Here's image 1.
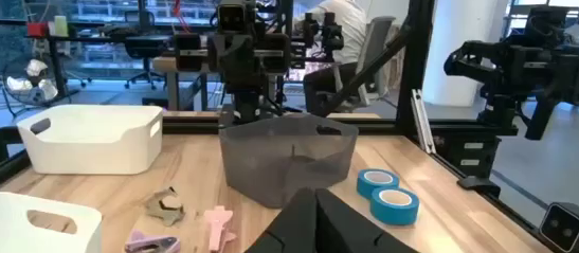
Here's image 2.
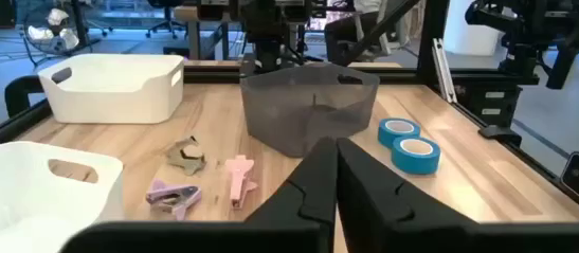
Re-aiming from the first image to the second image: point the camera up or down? down
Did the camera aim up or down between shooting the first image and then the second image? down
